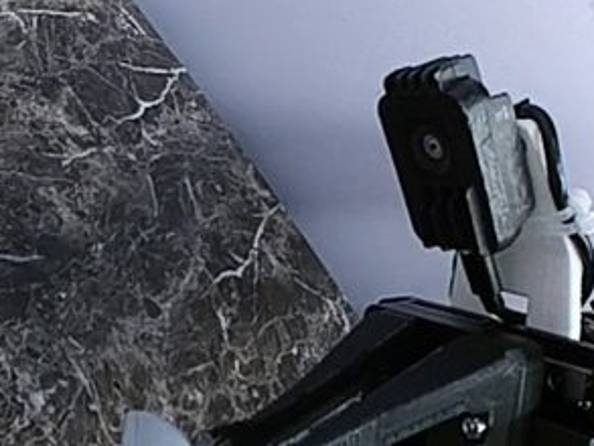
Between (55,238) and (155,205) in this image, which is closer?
(55,238)

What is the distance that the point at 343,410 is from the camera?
6.86 inches

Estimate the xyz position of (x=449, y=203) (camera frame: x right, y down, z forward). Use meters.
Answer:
(0.044, -0.006, 0.197)

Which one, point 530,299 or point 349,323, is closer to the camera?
point 530,299

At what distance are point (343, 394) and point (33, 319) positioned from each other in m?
0.248

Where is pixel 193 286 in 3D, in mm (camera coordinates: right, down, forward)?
(-78, 48, 523)

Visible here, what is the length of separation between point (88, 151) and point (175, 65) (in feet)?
0.757

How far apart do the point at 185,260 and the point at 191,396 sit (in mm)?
119

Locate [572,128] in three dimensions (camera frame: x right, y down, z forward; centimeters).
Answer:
(29.3, -10.2, 69.8)

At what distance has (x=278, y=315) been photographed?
2.000 ft

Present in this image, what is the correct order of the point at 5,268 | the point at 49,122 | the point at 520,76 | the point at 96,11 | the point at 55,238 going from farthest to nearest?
the point at 520,76, the point at 96,11, the point at 49,122, the point at 55,238, the point at 5,268

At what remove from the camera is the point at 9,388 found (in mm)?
335

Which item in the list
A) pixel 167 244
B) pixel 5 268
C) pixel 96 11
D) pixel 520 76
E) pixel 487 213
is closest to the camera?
pixel 487 213

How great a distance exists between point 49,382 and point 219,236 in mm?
258

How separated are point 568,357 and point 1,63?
435 mm

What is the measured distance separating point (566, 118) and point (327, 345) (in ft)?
1.131

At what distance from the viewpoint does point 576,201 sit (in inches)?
7.72

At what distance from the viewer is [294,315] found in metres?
0.636

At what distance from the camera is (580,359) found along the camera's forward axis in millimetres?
186

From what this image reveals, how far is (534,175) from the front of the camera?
0.197 m

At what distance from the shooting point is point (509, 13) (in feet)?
2.246

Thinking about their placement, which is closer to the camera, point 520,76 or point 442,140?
point 442,140

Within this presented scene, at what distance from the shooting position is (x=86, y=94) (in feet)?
1.771
